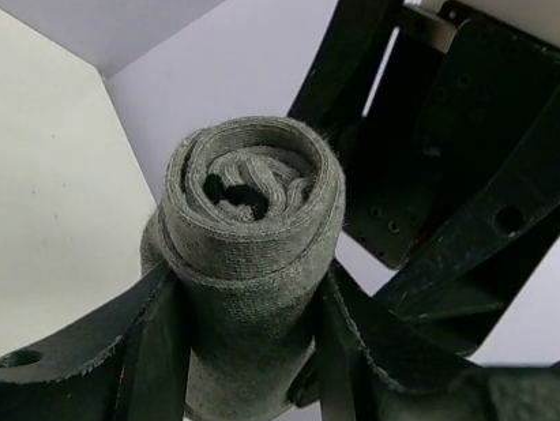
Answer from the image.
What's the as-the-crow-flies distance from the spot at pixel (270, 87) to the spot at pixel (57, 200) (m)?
0.399 meters
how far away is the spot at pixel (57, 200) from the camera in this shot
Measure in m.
0.599 meters
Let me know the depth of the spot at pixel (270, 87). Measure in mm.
861 millimeters
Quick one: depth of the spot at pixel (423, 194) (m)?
0.197 meters
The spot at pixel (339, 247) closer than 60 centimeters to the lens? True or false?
False
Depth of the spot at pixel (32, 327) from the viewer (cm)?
46.5 centimeters
